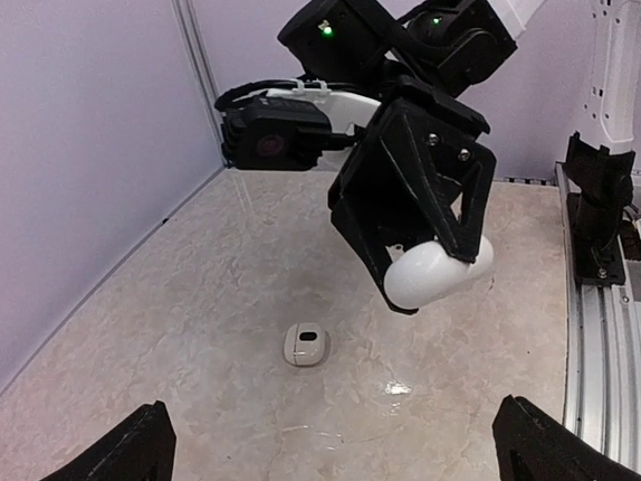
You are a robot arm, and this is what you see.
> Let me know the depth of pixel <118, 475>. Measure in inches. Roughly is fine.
3in
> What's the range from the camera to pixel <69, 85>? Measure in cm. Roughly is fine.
55cm
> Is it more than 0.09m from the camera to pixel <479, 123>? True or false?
true
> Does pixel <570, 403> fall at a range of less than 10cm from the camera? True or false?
false
